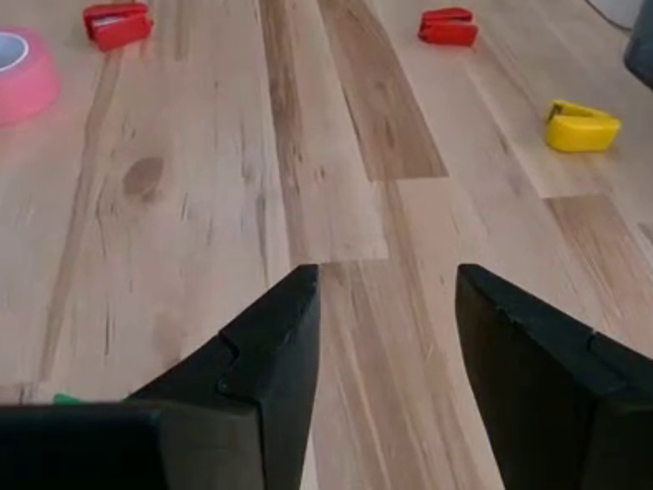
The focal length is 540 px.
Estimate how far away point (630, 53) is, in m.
0.39
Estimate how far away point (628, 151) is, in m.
0.32
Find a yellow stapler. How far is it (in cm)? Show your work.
Pixel: (584, 127)
Edge pixels: (547, 122), (614, 139)
Apparent size = sqrt((614 - 547)^2 + (139 - 122)^2) = 69 px
Physical size ≈ 4.0 cm
Distance from the camera = focal length * physical size / apparent size = 540 * 4.0 / 69 = 31.3 cm
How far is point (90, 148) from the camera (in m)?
0.27
